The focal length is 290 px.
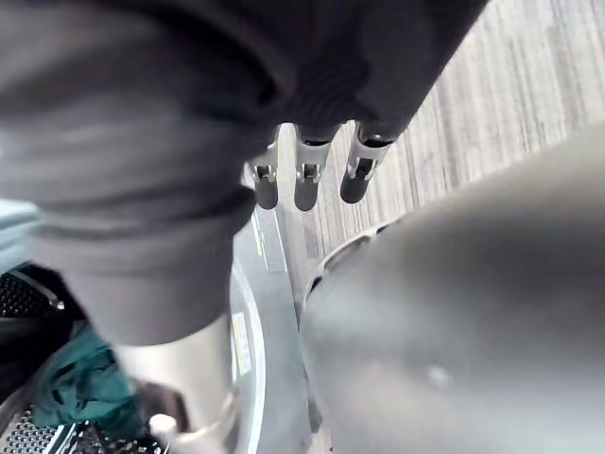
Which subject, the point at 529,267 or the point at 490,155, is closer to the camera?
the point at 529,267

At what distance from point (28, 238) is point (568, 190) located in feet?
0.660

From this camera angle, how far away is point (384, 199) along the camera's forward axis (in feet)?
1.820

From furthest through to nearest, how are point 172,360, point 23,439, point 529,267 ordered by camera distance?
point 23,439 → point 529,267 → point 172,360

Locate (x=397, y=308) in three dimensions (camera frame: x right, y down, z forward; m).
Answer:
(0.033, 0.022, 0.090)

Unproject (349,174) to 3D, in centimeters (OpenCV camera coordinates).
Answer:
(3.2, -3.6, 16.3)

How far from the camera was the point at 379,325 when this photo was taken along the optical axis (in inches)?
3.58

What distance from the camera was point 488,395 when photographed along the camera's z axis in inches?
2.55

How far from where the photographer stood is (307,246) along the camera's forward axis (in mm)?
609

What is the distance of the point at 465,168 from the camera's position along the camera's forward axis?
504mm

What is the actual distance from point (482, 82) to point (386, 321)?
1.918ft

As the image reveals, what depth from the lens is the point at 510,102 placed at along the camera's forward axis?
48.0 centimetres

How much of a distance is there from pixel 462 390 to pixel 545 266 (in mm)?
67

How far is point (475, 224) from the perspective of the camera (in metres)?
0.100

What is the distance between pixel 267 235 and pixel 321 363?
1.593 ft

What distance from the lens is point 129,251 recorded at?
0.156 ft

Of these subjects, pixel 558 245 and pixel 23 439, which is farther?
pixel 23 439

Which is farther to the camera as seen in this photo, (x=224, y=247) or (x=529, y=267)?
(x=529, y=267)

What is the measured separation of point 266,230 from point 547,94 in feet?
1.745

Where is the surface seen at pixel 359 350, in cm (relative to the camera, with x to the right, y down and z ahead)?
(2.1, 3.6, 9.1)

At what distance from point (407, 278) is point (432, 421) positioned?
41 millimetres

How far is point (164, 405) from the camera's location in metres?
0.059

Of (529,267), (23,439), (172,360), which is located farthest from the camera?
(23,439)
